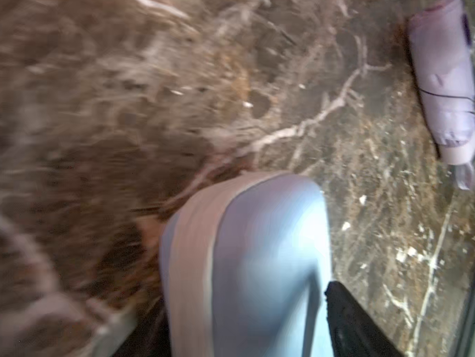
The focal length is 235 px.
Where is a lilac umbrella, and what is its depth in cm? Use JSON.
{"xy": [441, 80], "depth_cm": 22.9}
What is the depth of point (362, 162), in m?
0.197
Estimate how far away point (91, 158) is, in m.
0.097
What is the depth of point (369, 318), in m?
0.073
